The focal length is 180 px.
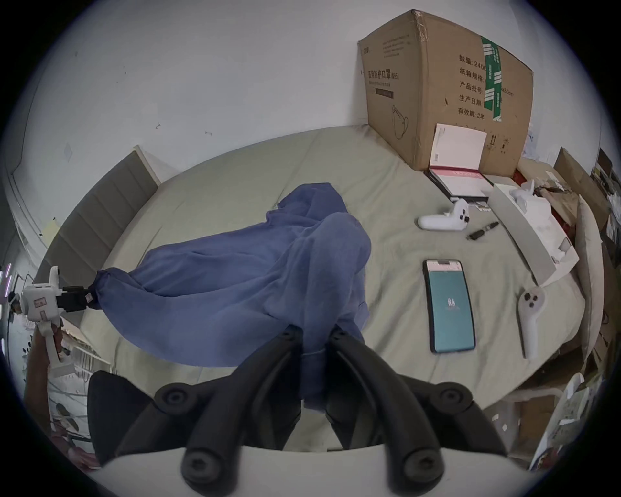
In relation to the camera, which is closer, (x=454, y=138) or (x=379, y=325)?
(x=379, y=325)

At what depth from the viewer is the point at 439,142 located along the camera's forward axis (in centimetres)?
38.4

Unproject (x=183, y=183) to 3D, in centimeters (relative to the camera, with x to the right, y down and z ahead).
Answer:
(-68.0, -35.1, 79.7)

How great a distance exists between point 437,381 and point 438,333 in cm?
7.1

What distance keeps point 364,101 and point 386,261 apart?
3.102 ft

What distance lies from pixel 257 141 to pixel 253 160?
1.072ft

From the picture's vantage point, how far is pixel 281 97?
29.16 inches

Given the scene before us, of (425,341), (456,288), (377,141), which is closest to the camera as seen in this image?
(425,341)

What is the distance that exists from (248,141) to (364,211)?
0.903 metres

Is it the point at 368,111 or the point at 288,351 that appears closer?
the point at 288,351

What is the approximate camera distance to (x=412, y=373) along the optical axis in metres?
0.186

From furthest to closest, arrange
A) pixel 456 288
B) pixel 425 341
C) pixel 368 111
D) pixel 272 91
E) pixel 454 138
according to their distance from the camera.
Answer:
pixel 368 111, pixel 272 91, pixel 454 138, pixel 456 288, pixel 425 341

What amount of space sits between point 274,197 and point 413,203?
357 millimetres

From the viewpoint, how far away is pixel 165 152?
88.3 centimetres

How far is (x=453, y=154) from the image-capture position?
15.69 inches

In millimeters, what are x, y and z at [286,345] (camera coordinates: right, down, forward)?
(-12, 48, 83)

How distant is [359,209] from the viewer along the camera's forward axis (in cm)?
39.1

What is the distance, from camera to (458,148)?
0.379 metres

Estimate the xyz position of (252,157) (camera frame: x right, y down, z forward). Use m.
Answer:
(-0.266, -0.420, 0.751)

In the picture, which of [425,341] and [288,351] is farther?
[425,341]

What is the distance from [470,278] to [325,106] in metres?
0.996

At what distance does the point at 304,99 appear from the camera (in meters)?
0.754

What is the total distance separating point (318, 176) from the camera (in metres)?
0.512
